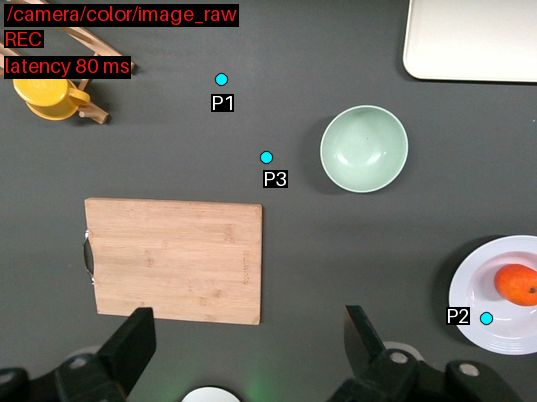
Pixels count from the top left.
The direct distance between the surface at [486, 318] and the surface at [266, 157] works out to 50cm.
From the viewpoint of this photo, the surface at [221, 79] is 55cm away.
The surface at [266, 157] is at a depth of 57cm.
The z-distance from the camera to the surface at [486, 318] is 59cm.
